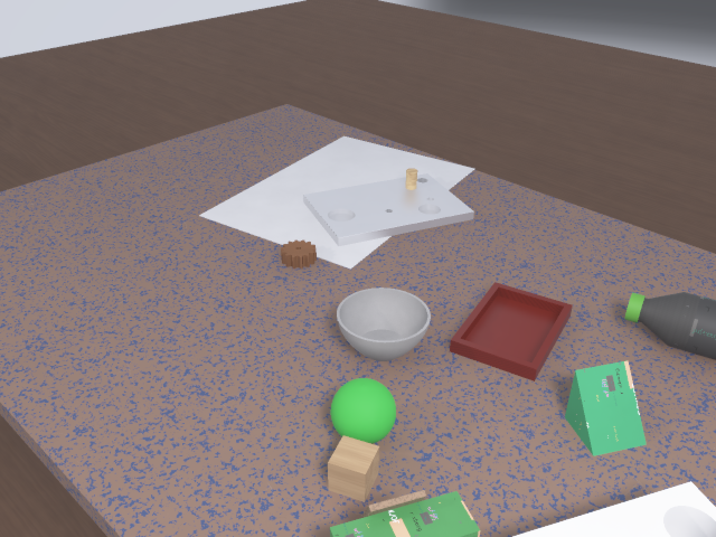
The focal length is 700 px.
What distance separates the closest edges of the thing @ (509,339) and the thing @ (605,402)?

~5.2 centimeters

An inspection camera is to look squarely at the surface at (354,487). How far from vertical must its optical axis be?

~90 degrees

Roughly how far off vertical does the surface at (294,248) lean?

~90 degrees

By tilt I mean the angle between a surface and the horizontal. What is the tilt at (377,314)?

~55 degrees

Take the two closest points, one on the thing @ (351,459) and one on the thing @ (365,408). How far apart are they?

~0.8 centimeters

